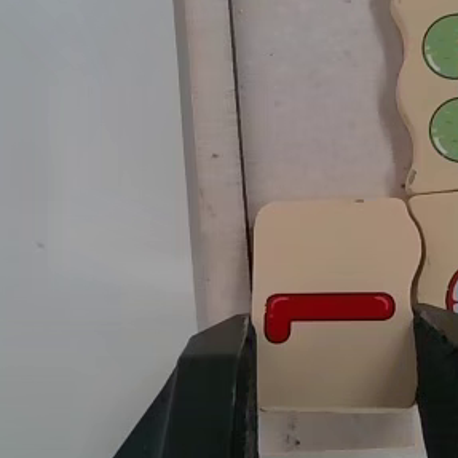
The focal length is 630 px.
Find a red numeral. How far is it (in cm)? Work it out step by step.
Position in the image: (340, 305)
Endpoints: (265, 318), (392, 315)
Size in the image = √((392 - 265)² + (318 - 315)²) = 127 px
Physical size ≈ 2.0 cm
Distance = focal length · physical size / size in the image = 630 · 2.0 / 127 = 9.9 cm
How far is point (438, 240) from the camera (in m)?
0.11
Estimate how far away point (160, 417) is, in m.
0.07
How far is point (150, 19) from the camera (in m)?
0.11
